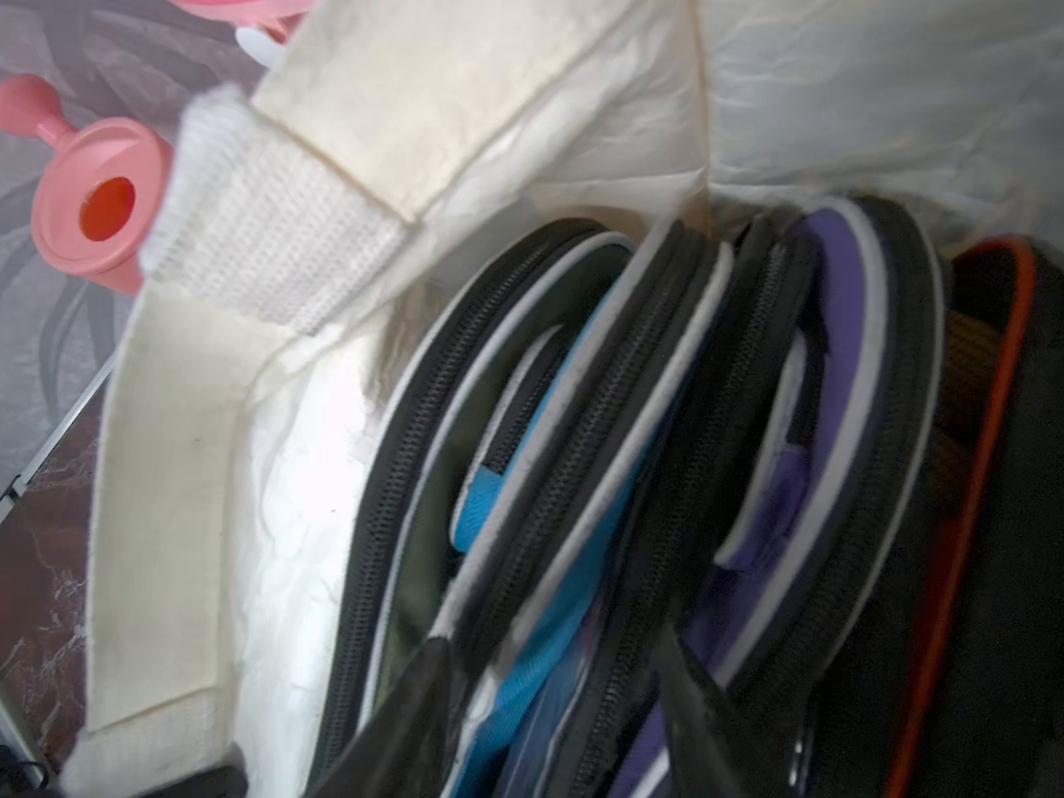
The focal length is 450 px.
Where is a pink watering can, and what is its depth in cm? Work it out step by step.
Pixel: (100, 191)
Endpoints: (38, 248), (95, 123)
Size in the image = sqrt((95 - 38)^2 + (248 - 123)^2) = 137 px
Physical size ≈ 7.8 cm
Depth = focal length * physical size / size in the image = 450 * 7.8 / 137 = 25.6 cm
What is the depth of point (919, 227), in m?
0.11
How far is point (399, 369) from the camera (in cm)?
13.3
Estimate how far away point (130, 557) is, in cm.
11.6
